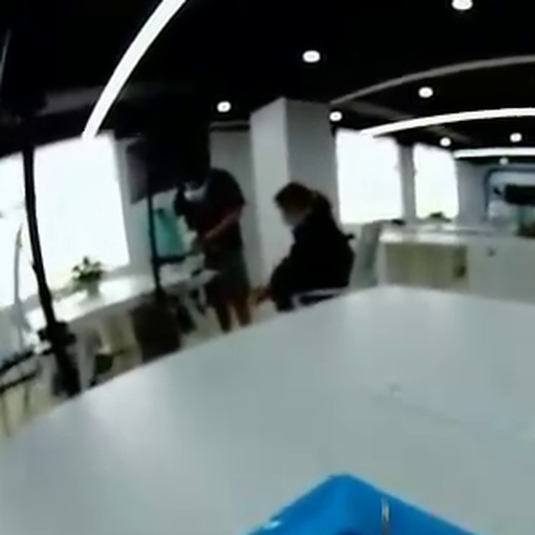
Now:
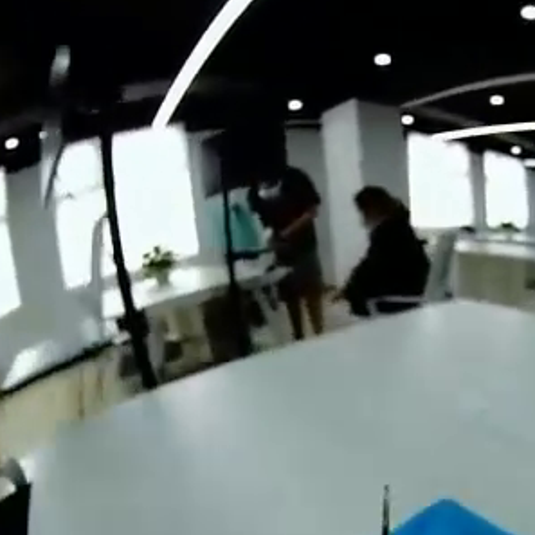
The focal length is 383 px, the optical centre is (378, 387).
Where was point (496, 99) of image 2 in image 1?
[425, 92]
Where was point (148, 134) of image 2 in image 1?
[78, 144]
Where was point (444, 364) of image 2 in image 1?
[362, 349]
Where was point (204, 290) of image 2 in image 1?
[132, 299]
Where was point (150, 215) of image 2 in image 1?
[78, 226]
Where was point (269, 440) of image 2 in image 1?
[183, 437]
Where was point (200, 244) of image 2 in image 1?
[130, 253]
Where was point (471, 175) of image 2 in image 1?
[400, 169]
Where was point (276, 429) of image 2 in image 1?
[191, 425]
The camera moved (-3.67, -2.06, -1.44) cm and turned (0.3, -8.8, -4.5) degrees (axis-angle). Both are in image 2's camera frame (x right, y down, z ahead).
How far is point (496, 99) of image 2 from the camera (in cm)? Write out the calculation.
Same point in image 1: (425, 92)
Lens distortion: too large to triangulate
Depth ≈ 332.7 cm
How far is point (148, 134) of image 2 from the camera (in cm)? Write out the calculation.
Same point in image 1: (78, 144)
Lens distortion: too large to triangulate
Depth ≈ 267.7 cm
